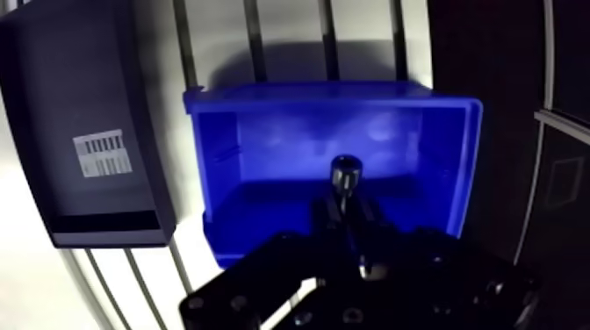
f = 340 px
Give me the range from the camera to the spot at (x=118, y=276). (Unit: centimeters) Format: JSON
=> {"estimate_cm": 30.3}
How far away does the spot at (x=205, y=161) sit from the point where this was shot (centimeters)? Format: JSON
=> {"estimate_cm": 21.6}
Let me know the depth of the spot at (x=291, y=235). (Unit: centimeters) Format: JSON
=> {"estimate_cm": 12.9}
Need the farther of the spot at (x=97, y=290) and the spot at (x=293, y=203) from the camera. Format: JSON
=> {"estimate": "spot at (x=97, y=290)"}
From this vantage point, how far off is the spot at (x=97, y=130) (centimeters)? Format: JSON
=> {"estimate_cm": 23.7}
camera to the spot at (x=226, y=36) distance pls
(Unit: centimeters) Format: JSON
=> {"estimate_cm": 21.8}
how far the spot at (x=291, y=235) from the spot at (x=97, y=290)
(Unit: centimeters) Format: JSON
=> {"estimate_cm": 29.9}
